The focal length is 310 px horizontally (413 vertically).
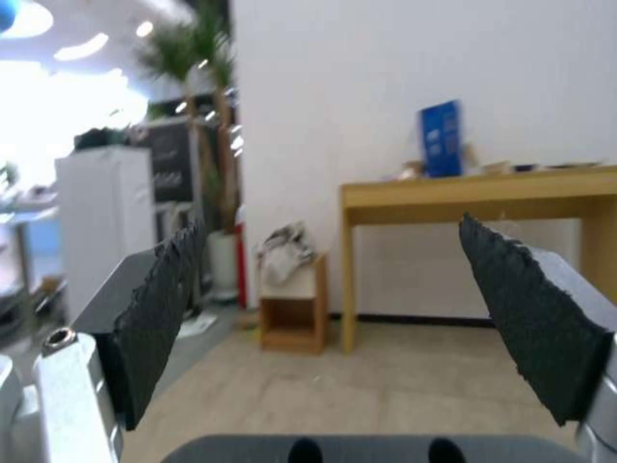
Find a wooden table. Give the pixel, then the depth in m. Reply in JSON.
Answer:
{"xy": [475, 186], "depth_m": 1.650}

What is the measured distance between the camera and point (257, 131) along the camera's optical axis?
2430 millimetres

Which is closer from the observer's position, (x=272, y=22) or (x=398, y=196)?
(x=398, y=196)

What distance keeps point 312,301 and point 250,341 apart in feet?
1.564

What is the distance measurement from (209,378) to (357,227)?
122.5 centimetres

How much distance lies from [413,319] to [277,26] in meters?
1.879

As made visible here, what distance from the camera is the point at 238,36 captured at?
2.363 m

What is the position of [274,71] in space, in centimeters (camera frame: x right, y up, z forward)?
(-26.5, 89.9, 235.1)

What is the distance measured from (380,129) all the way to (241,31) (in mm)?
1210

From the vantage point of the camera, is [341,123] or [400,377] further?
[341,123]

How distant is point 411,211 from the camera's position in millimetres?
2047

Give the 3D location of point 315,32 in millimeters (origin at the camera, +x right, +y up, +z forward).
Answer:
(37, 1067, 2246)

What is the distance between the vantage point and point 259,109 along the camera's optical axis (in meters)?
2.411

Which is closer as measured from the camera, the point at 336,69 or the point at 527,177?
the point at 527,177

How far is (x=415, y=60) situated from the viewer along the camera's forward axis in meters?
2.072

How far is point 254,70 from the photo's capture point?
7.875 feet

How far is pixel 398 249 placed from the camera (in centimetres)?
220.3

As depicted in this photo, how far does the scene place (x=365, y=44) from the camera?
2.152 m
